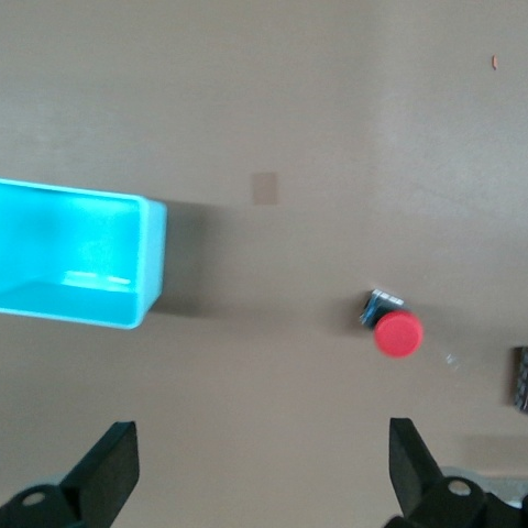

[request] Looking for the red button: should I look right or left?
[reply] Right.
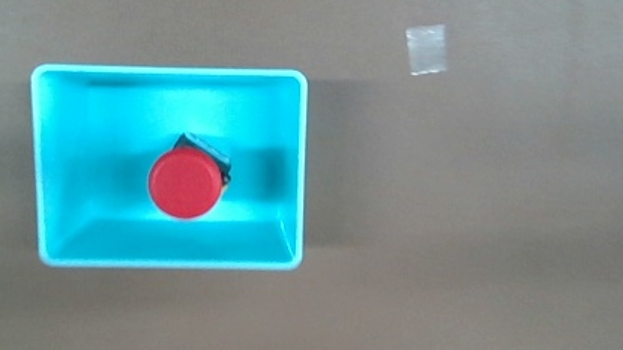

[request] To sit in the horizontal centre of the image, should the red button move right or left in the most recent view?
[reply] Right.
